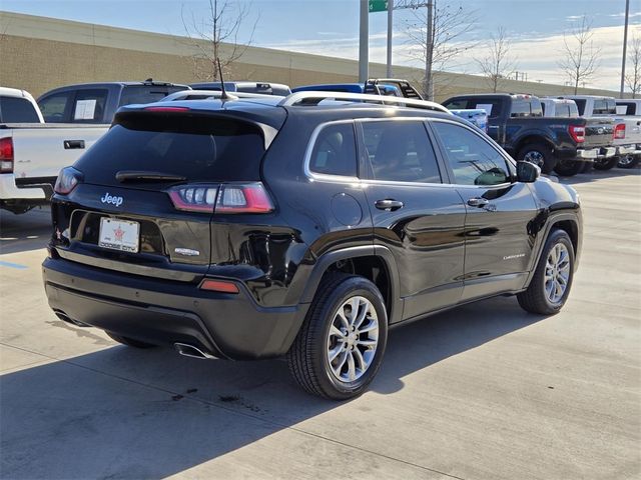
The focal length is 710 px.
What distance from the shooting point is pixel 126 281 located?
3852mm

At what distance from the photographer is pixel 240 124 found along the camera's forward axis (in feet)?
12.9

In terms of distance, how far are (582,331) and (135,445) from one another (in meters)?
3.74

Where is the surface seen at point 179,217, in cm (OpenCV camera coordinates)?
(-73, -12, 373)

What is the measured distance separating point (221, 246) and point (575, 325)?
3.53m

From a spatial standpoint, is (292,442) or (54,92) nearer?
(292,442)

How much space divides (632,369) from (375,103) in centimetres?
255

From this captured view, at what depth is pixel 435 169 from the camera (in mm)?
4941

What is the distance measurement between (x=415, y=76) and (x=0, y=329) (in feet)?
143

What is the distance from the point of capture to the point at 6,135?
852 cm

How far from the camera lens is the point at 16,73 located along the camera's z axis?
30.2m

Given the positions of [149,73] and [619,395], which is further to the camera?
[149,73]

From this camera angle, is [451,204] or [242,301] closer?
[242,301]

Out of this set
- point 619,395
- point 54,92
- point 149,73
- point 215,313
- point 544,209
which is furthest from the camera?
point 149,73

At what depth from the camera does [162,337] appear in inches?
149

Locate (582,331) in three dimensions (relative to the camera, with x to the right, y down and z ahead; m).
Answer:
(2.11, 0.74, 5.77)

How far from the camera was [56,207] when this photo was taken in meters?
4.35

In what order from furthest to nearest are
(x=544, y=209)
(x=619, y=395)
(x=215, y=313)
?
(x=544, y=209) → (x=619, y=395) → (x=215, y=313)

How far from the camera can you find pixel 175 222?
147 inches

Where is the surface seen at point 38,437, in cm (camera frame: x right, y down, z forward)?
(-146, 103, 371)

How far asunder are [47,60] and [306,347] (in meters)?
30.9

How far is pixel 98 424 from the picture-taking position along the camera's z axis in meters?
3.87

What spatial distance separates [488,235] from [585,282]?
2.82 m
